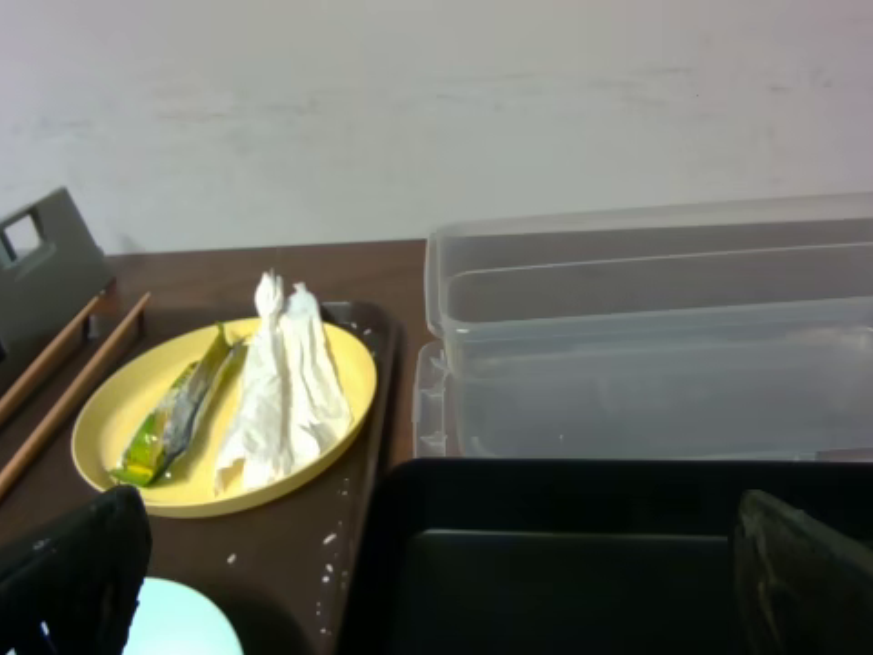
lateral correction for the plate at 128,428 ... left
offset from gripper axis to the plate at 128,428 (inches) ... 7.5 left, 5.5 down
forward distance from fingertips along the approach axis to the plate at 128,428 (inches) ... 9.2
